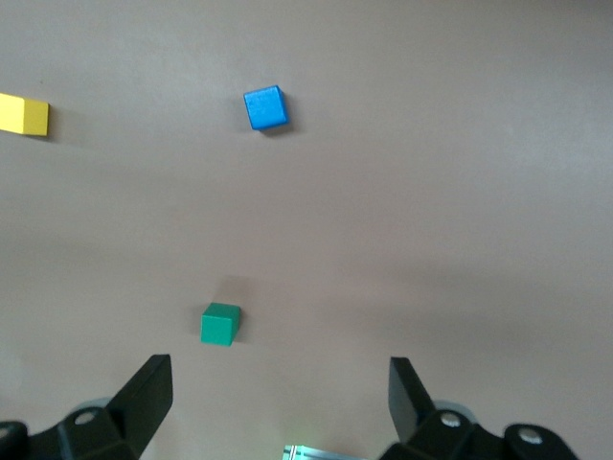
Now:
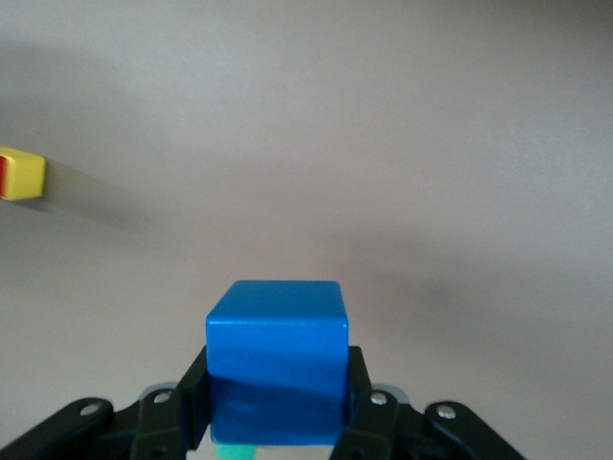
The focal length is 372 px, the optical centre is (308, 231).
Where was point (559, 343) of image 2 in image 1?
[471, 227]
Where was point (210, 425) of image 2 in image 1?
on the gripper
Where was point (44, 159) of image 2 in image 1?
[47, 104]
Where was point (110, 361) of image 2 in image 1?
[110, 270]
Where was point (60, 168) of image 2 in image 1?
[61, 111]
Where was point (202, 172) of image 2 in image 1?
[173, 105]
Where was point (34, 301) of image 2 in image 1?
[45, 223]
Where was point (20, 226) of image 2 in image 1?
[31, 161]
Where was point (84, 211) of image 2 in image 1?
[82, 145]
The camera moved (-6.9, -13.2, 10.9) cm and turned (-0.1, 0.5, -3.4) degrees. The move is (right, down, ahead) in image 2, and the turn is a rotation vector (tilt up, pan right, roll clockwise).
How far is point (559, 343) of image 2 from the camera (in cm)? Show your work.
Same point in image 1: (471, 227)
Lens distortion: small
With the camera's turn undone = (471, 227) rotated by (0.1, -0.5, 3.4) degrees = (467, 236)
Parallax in y = 236 − 343 = -107 px
Pixels from centre = 236 − 231 = 5 px
Depth = (focal length × move down − pixels from centre × move ahead) / parallax = (372 × (-13.2) − 5 × 10.9) / (-107) = (-4910.4 − 54.5) / (-107) = -4964.9 / (-107) = 46.4 cm
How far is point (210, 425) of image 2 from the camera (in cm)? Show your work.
Same point in image 1: it moves with the camera, so can't triangulate
Depth ≈ 13.5 cm
